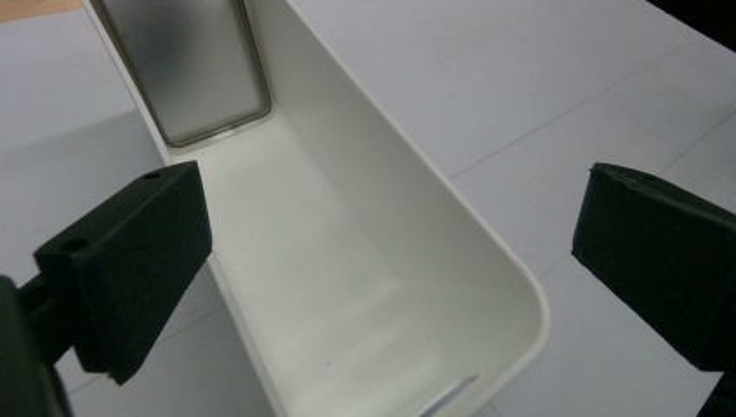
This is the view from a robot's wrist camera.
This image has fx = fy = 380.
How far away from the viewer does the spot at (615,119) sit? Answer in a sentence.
It's about 0.358 m away.

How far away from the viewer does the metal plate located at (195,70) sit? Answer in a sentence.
It's about 0.243 m away.

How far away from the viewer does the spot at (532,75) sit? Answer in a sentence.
It's about 0.373 m away.

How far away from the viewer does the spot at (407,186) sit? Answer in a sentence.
It's about 0.180 m away.

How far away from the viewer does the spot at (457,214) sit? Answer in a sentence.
It's about 0.156 m away.

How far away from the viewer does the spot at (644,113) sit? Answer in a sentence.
It's about 0.371 m away.

